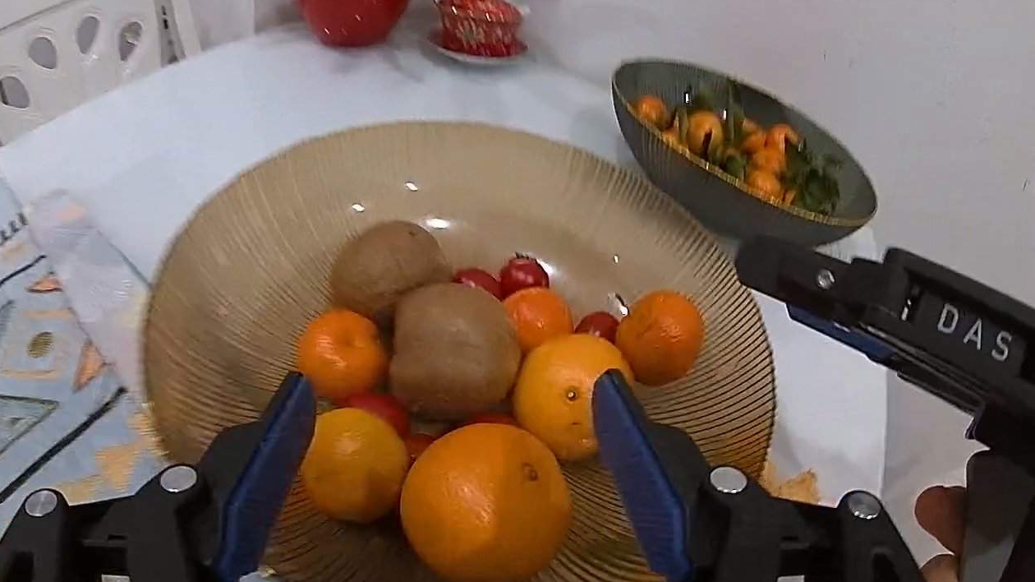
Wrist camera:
Operator: If you stood where the camera is, facing the same way, which way, left or right, would you turn your head to look straight at the amber bowl at 242,279?
Robot: left
Operator: If the amber bowl at 242,279 were slid sideways to the nearer side edge of the photo, which edge would it reach, left or right?
Robot: left
